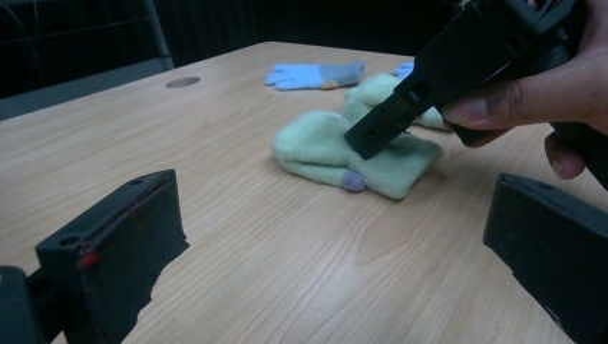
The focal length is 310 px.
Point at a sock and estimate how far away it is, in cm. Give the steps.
Location: (291, 76)
Endpoints: (265, 79), (361, 74)
Size in pixels = sqrt((361 - 265)^2 + (79 - 74)^2) = 96 px
Physical size: about 12.7 cm
Depth = focal length * physical size / size in pixels = 310 * 12.7 / 96 = 41.0 cm
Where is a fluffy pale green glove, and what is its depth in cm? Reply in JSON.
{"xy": [316, 154], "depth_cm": 21.9}
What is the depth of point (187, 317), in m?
0.145
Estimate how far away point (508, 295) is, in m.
0.141
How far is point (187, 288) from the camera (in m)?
0.157
